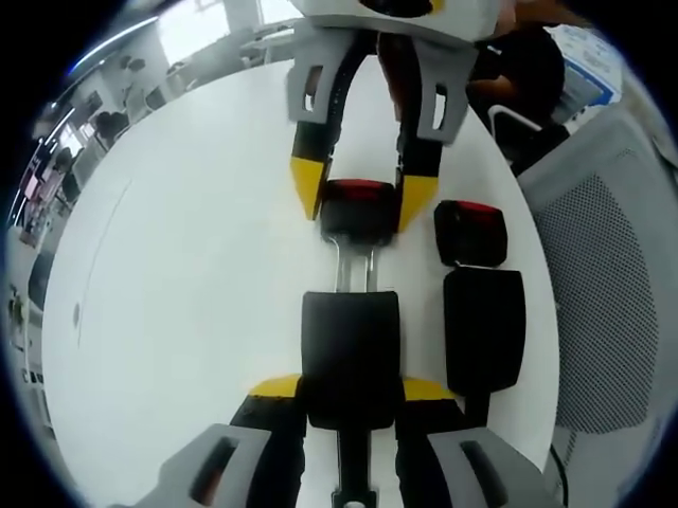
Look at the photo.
measured depth of point (412, 175) ... 121 mm.
measured depth of point (314, 249) ... 154 mm.
measured depth of point (224, 119) ... 238 mm.
measured depth of point (386, 432) ... 108 mm.
